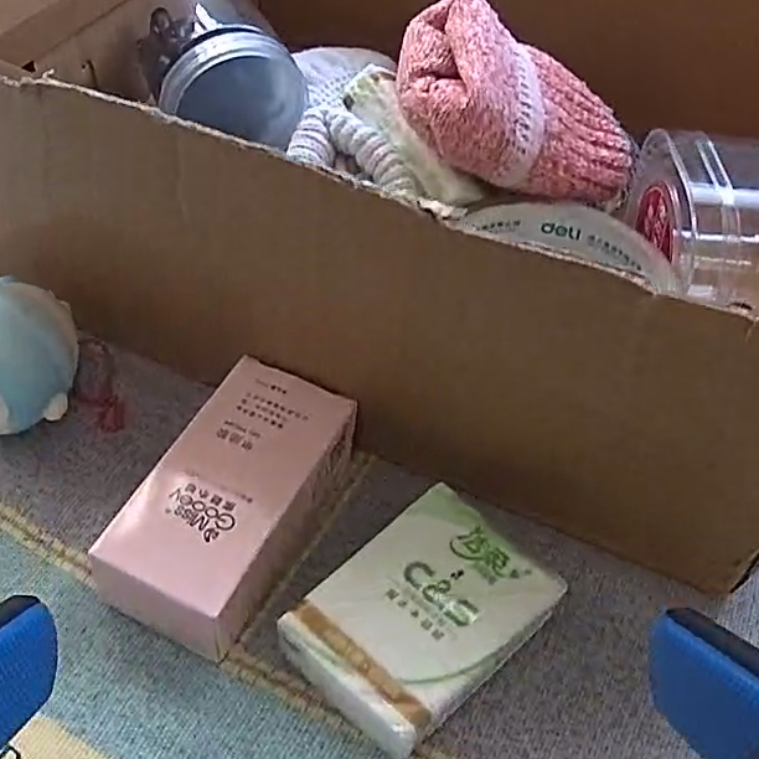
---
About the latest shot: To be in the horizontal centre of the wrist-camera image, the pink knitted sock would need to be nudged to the left.
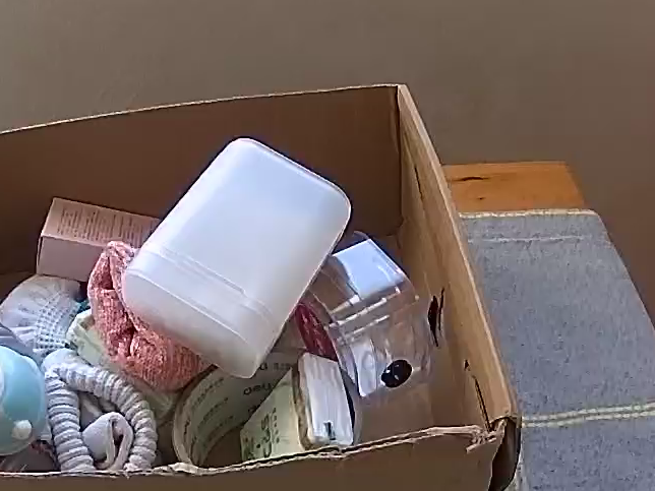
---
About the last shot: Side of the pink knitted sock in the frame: left.
